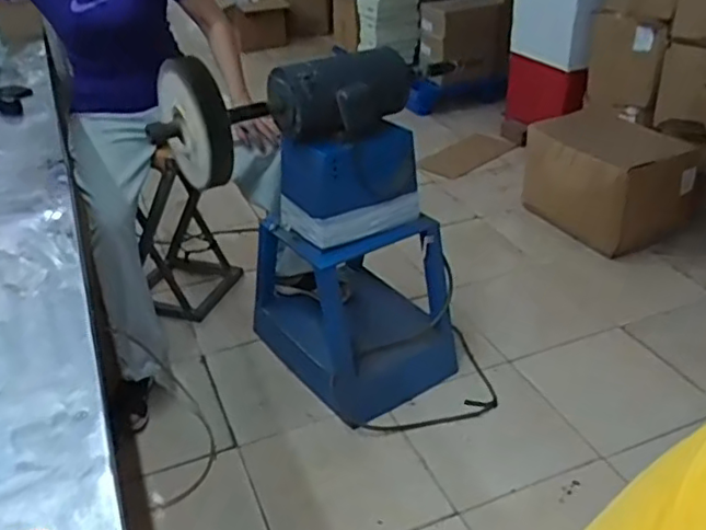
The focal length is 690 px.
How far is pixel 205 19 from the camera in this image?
68.83 inches

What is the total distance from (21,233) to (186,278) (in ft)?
4.333

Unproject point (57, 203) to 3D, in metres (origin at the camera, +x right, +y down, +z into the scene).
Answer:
(-0.517, -0.108, 1.200)

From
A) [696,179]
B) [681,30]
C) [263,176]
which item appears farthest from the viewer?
[696,179]

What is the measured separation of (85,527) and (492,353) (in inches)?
60.52

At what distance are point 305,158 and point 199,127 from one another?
0.289 meters

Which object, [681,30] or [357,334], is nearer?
[357,334]

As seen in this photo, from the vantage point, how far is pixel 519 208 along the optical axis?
8.924ft

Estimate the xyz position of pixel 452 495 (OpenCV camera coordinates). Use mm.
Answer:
(232, 537, 1599)

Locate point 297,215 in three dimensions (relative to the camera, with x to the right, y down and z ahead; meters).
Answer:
(-0.138, -0.123, 1.693)

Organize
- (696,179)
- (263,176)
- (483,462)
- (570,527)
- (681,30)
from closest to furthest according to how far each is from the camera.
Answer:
(570,527), (483,462), (263,176), (681,30), (696,179)

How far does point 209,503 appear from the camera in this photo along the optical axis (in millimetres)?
1561

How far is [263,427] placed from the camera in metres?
1.776

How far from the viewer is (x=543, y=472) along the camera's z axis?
1621mm

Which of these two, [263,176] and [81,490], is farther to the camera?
[263,176]

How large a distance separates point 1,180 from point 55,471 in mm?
746

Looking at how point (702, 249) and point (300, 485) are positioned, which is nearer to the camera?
point (300, 485)

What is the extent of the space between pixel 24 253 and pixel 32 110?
617 millimetres

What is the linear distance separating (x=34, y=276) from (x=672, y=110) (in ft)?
7.056

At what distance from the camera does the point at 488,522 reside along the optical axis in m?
1.517

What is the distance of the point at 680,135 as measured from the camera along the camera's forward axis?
2.412 meters

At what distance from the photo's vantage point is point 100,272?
173.6 centimetres

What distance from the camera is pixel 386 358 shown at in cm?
181.2
